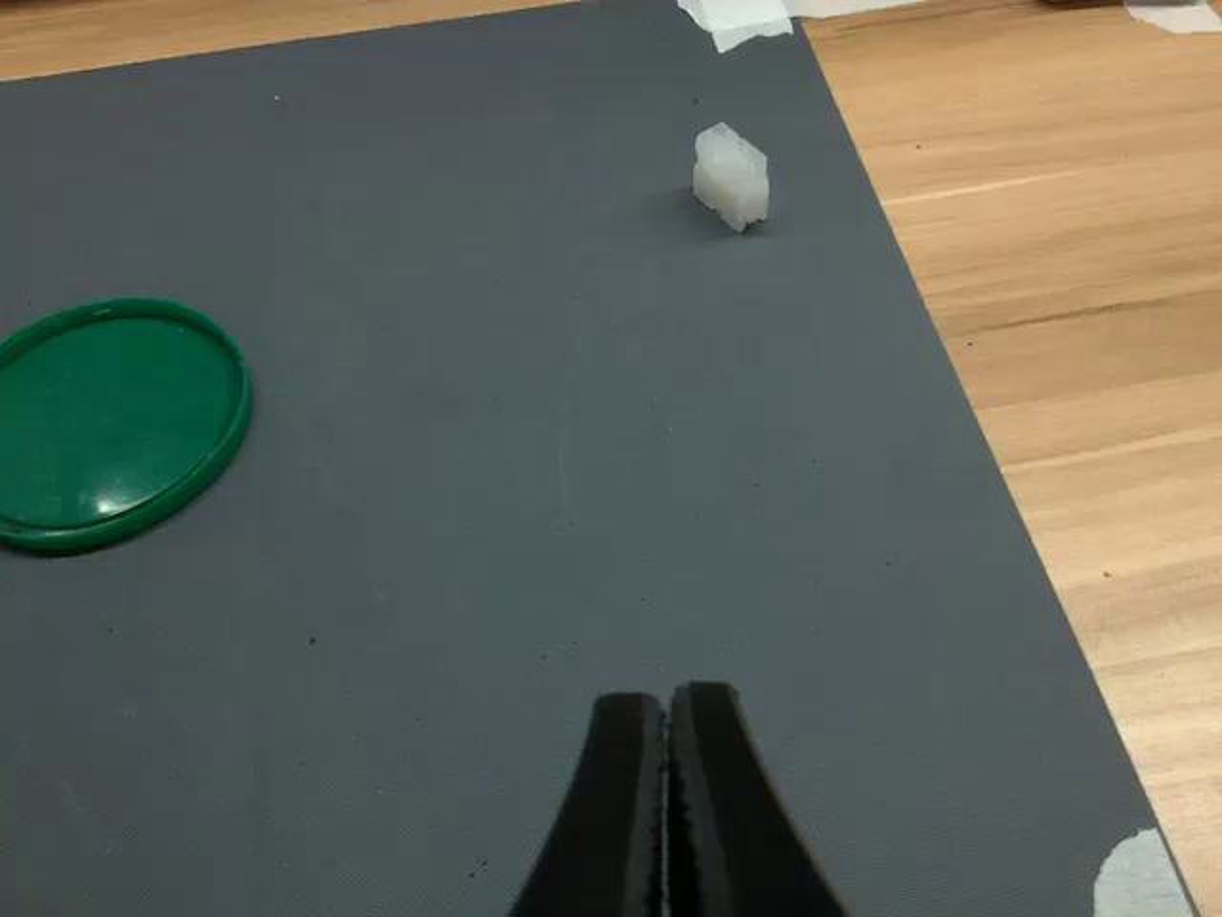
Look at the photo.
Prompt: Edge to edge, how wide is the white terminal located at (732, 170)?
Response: 3.1cm.

